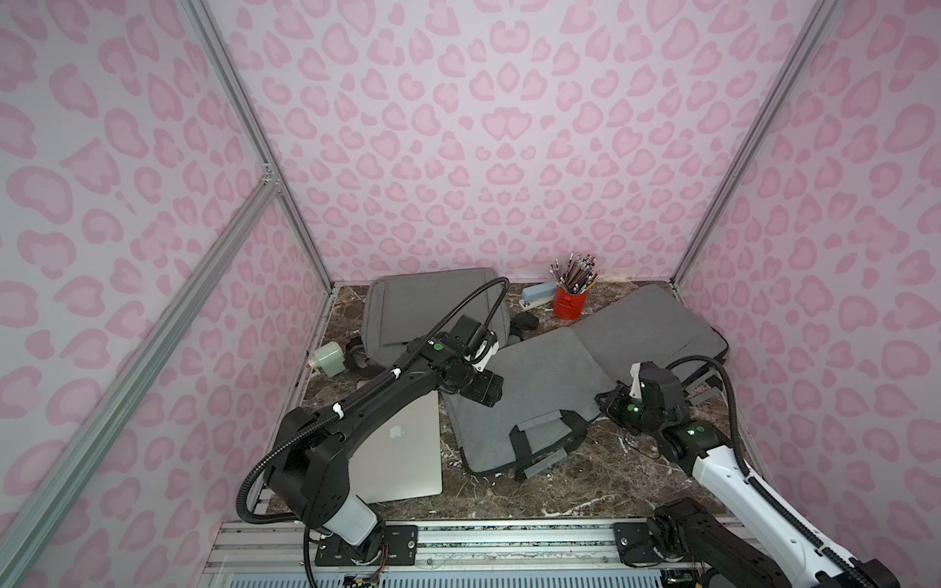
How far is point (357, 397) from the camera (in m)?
0.50
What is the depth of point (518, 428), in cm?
83.9
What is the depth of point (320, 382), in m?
1.01
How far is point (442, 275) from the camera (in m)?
1.19
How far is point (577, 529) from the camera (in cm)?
77.9
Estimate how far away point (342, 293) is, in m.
1.22
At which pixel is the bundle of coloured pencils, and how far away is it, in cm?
(580, 274), 104.5 cm
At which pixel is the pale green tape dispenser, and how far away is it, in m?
(329, 357), 0.961 m
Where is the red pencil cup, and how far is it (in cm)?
(567, 306), 108.4 cm
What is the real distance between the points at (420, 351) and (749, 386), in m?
0.89
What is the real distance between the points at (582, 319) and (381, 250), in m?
0.67
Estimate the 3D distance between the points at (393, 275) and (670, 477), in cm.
97.9
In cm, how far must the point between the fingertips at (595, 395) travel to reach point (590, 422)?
6.2
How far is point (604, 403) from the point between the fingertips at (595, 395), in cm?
9.6
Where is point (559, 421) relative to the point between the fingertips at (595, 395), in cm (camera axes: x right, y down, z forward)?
-8.0, 6.1, 0.6
